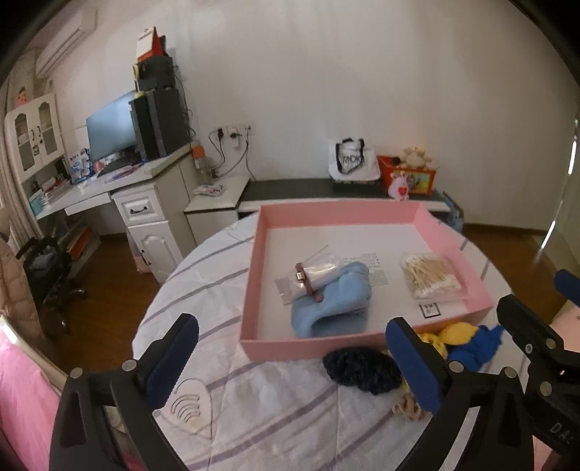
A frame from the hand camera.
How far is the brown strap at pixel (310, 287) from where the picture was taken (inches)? 10.9
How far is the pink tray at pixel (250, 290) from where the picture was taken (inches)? 10.7
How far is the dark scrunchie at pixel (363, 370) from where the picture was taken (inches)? 7.8
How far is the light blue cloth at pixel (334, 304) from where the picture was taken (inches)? 9.4
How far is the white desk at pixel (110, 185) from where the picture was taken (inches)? 35.1
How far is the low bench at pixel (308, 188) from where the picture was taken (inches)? 51.4
